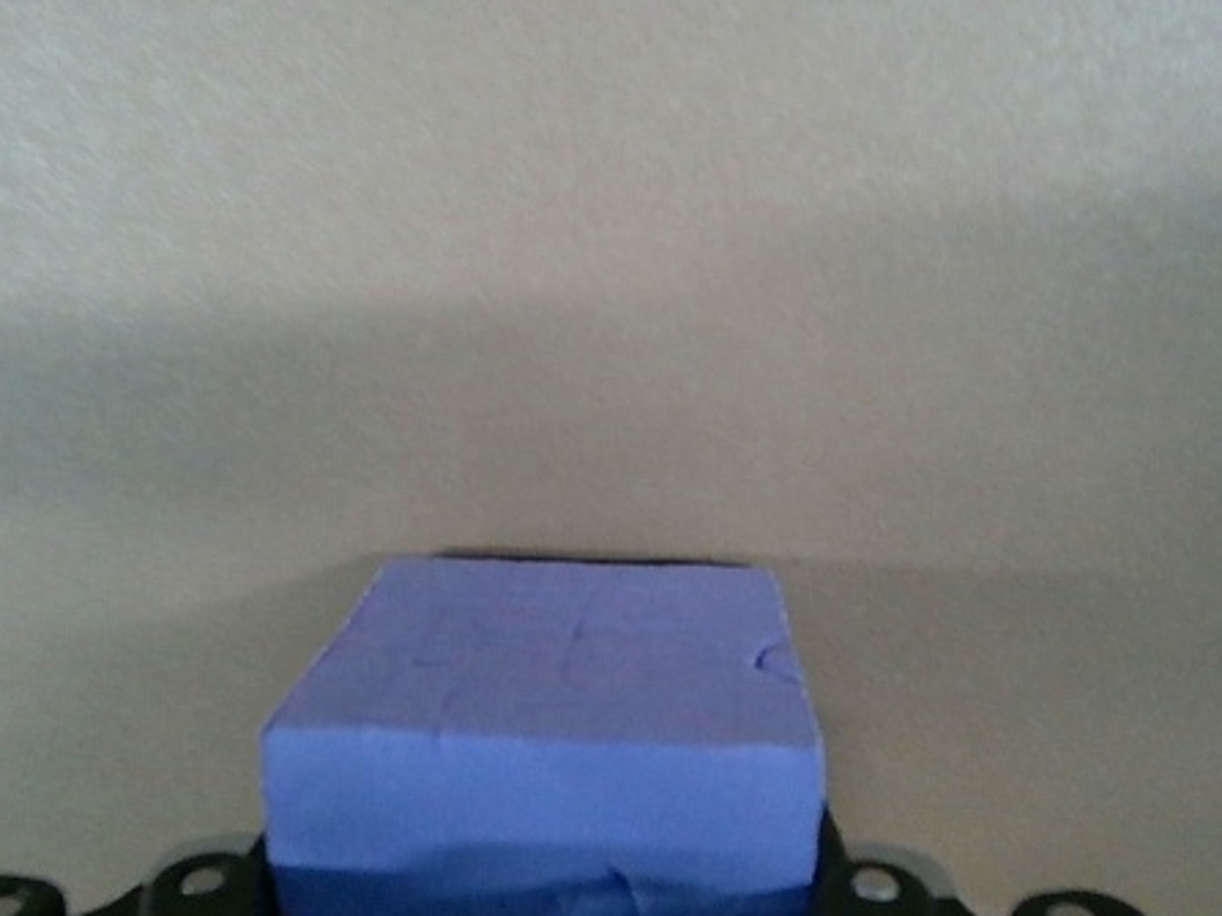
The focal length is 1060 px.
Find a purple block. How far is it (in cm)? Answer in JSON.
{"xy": [545, 788], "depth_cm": 10.7}
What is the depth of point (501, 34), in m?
0.154
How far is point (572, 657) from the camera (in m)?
0.126
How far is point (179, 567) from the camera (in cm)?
17.4
